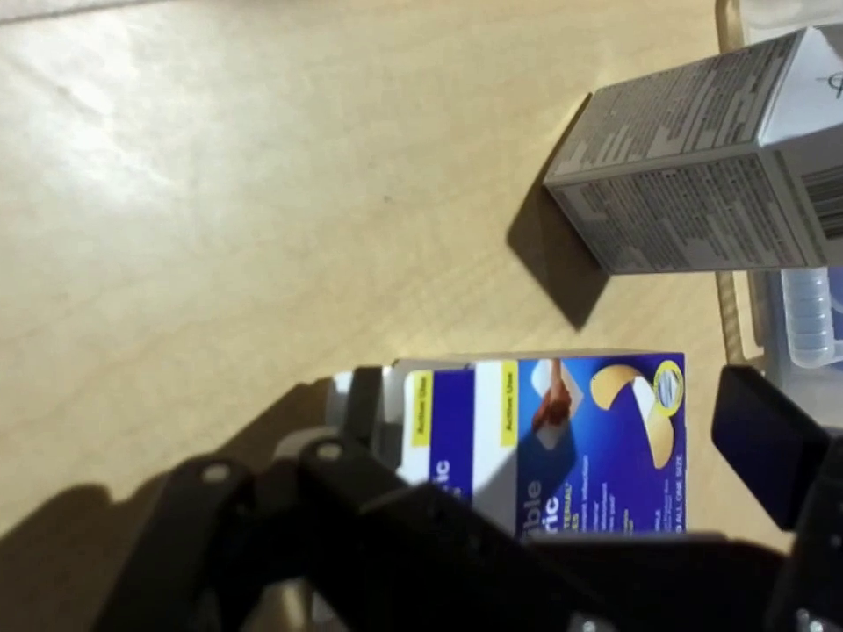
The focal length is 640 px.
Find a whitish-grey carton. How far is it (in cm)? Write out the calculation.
Position in the image: (676, 175)
Edge pixels: (757, 43), (778, 268)
Size in the image = sqrt((778 - 757)^2 + (268 - 43)^2) = 226 px
Real size ≈ 6.7 cm
Depth = focal length * real size / size in the image = 640 * 6.7 / 226 = 19.0 cm
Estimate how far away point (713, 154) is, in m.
0.177
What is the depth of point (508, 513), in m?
0.166
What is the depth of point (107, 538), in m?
0.138
